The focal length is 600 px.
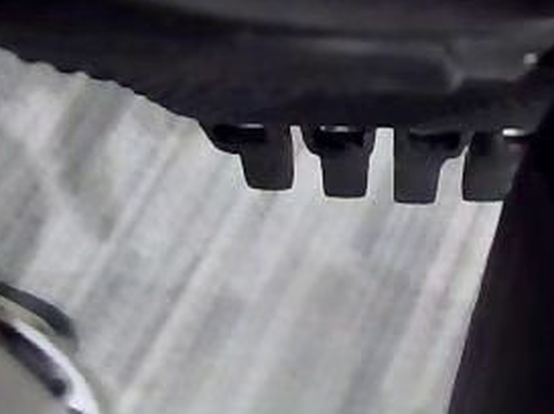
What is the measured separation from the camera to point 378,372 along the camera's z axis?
2.278 ft

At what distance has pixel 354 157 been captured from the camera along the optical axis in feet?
0.388

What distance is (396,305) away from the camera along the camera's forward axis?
0.703 metres

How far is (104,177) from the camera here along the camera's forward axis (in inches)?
24.15

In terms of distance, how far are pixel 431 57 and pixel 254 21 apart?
0.053ft

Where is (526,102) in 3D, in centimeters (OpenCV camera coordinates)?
(2.7, -1.2, 6.3)

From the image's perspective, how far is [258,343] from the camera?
2.129ft

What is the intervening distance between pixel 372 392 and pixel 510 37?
2.255ft

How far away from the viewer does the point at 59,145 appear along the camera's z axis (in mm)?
605

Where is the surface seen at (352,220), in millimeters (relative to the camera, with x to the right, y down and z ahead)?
(86, 16, 686)

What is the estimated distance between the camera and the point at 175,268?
0.627 meters

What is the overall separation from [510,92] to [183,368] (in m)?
0.603

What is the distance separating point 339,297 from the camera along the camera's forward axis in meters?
0.679

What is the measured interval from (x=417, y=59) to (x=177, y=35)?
0.022 metres

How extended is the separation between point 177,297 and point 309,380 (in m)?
0.172

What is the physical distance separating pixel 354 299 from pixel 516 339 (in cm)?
64.4

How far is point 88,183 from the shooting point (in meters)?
0.609

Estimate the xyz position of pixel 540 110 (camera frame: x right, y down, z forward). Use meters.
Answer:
(0.030, -0.011, 0.065)
